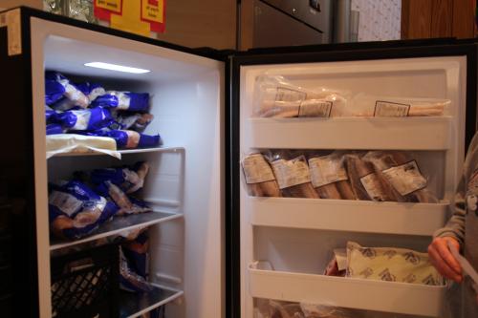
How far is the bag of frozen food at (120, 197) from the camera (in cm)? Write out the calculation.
Opposite edges: (101, 183), (147, 212)
Actual size ~ 17.5 cm
Apparent size = sqrt((147 - 101)**2 + (212 - 183)**2) = 54 px
Focal length ~ 440 px
Distance = focal length * actual size / apparent size = 440 * 17.5 / 54 = 142.6 cm
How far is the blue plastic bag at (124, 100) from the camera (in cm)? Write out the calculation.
Opposite edges: (91, 101), (150, 105)
Actual size ~ 18.8 cm
Apparent size = sqrt((150 - 91)**2 + (105 - 101)**2) = 59 px
Distance = focal length * actual size / apparent size = 440 * 18.8 / 59 = 140.2 cm
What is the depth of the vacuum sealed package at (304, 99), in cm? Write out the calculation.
Opposite edges: (254, 95), (346, 102)
Actual size ~ 24.6 cm
Apparent size = sqrt((346 - 254)**2 + (102 - 95)**2) = 92 px
Distance = focal length * actual size / apparent size = 440 * 24.6 / 92 = 117.7 cm
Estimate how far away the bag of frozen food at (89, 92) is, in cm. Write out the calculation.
Opposite edges: (78, 84), (92, 101)
Actual size ~ 6.7 cm
Apparent size = sqrt((92 - 78)**2 + (101 - 84)**2) = 22 px
Distance = focal length * actual size / apparent size = 440 * 6.7 / 22 = 134.0 cm
